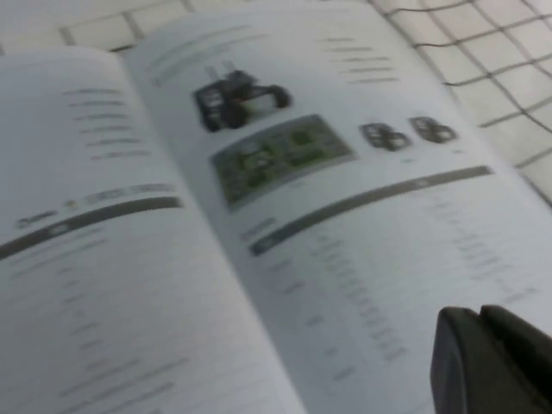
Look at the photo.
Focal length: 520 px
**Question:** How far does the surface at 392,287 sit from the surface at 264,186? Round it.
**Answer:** It comes to 10 cm.

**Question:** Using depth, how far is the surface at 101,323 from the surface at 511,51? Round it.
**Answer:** About 43 cm, straight-line.

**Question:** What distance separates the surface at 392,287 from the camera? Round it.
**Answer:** Somewhere near 29 cm.

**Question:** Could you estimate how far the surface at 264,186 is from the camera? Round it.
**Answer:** The surface at 264,186 sits about 32 cm away.

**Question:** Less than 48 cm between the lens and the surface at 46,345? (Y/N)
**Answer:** Y

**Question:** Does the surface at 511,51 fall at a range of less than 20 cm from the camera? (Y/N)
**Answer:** N

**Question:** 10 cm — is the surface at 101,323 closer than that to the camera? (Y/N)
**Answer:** N

